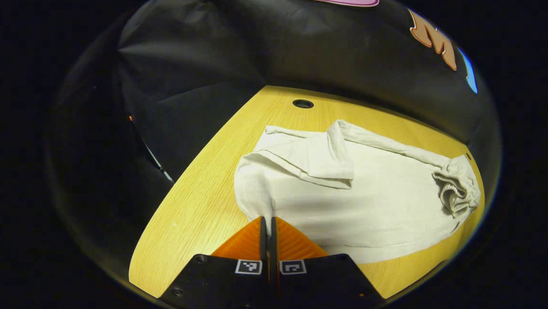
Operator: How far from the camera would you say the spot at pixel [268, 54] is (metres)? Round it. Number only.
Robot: 0.34
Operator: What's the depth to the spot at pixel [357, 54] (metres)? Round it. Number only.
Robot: 0.26
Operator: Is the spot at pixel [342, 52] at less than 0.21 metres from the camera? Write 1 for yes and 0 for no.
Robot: 0
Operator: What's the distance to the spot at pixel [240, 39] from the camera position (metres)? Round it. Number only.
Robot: 0.30
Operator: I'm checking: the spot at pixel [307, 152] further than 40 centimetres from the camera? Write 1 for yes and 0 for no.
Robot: 0
